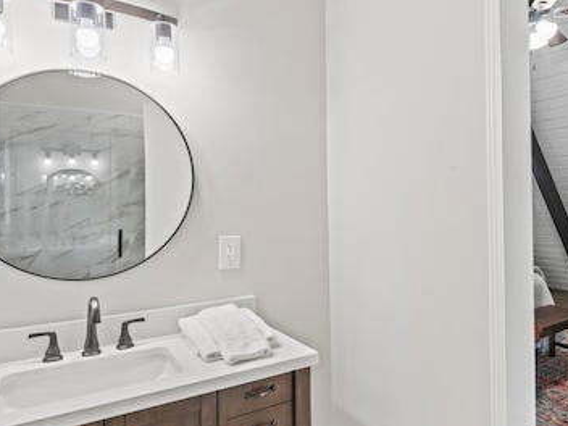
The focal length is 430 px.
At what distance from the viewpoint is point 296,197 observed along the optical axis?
192 centimetres

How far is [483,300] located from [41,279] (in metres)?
1.39

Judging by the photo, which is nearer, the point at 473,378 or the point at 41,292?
the point at 473,378

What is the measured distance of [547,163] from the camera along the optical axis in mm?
3943

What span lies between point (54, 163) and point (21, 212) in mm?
181

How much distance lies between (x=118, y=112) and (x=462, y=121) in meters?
1.18

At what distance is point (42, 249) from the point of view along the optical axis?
5.00ft

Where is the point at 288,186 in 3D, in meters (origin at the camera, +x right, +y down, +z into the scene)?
(0.03, -0.12, 1.90)

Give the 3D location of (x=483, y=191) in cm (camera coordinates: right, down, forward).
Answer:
(60, -6, 122)

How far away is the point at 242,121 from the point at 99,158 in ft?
1.78

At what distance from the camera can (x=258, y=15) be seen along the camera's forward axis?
184 centimetres

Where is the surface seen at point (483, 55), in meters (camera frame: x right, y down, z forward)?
(0.60, -0.47, 1.20)

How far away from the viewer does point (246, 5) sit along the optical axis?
181cm

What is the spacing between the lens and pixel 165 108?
5.47ft

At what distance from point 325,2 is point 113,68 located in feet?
3.24

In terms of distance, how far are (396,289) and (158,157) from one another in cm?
101

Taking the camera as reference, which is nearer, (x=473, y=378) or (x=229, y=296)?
(x=473, y=378)

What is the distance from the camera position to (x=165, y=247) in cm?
168

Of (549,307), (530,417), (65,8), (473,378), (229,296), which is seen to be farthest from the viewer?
(549,307)

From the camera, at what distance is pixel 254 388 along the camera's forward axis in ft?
4.29

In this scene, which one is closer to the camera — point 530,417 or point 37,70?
point 530,417

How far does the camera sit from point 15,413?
1.09m

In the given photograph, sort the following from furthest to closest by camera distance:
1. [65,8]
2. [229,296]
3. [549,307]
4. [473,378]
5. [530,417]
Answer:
[549,307]
[229,296]
[65,8]
[473,378]
[530,417]
